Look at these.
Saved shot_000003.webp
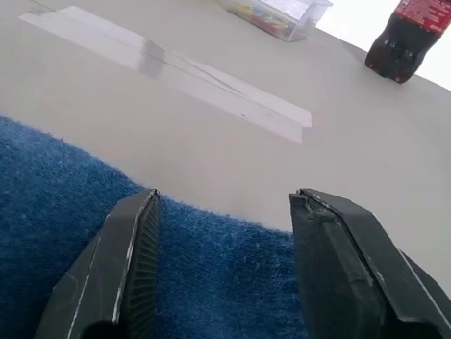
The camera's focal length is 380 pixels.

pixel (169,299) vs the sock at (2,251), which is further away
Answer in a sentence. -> Pixel (169,299) is farther.
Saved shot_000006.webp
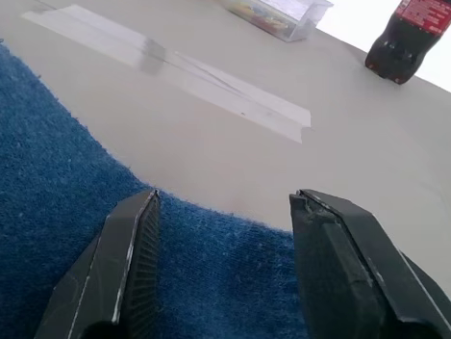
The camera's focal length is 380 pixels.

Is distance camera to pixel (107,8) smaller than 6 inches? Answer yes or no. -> No.
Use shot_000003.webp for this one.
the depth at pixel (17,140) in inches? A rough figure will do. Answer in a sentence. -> Pixel (17,140) sits about 3 inches away.
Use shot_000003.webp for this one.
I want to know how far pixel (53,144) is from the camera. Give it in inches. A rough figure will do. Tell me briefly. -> Looks like 4 inches.
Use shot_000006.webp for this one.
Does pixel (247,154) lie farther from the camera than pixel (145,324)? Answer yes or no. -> Yes.
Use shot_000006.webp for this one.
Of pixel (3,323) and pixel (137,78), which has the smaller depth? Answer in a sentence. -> I'd say pixel (3,323).
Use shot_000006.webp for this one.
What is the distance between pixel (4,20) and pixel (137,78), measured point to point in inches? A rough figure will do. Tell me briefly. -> 3 inches
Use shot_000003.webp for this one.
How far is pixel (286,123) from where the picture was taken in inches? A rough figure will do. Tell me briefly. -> 9 inches, roughly.
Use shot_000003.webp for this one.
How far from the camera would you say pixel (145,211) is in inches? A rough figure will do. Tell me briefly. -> 3 inches or so.
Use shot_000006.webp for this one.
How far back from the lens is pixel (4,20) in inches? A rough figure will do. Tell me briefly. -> Maybe 7 inches.
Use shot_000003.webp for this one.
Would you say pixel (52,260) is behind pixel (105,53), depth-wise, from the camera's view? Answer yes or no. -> No.
